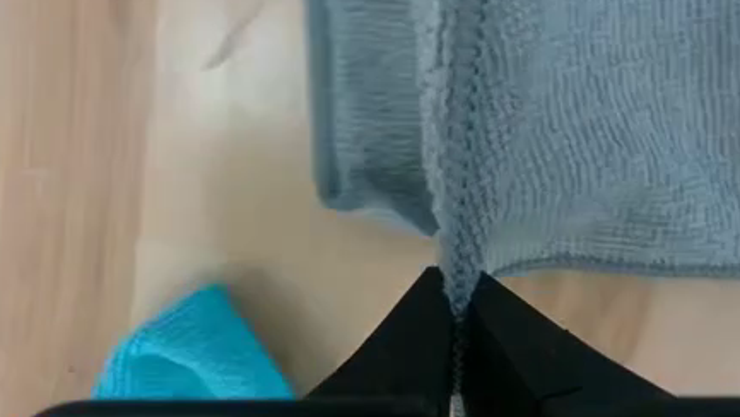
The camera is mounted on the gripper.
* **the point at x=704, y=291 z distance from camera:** 139mm.
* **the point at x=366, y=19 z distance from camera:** 124mm.
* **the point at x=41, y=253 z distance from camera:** 145mm.
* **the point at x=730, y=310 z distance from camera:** 140mm.
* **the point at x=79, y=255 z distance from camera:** 145mm.
